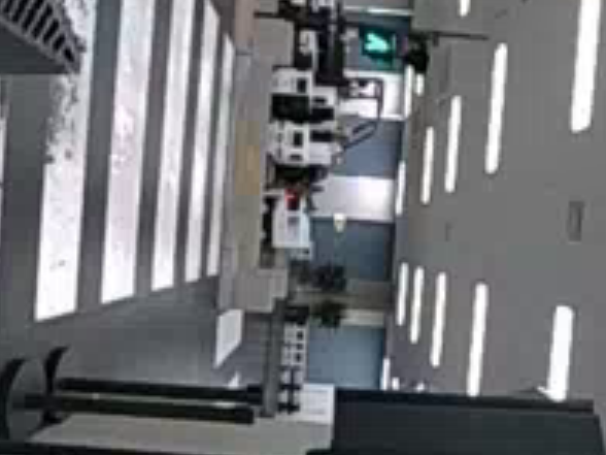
How far from the camera would you say pixel (236, 289) is? Tell me briefly.
In camera coordinates, pixel (236, 289) has a depth of 6.29 m.
I want to know how far pixel (326, 103) is from the camera. Tell me briefly.
The range from the camera to pixel (326, 103) is 8.14 m.
Check whether the distance from the camera to pixel (452, 85) exceeds 14 m.
No
does pixel (72, 208) sit further than 4 m away from the lens
No
Check whether the distance from the camera to pixel (295, 236) exceeds 20 m.
No
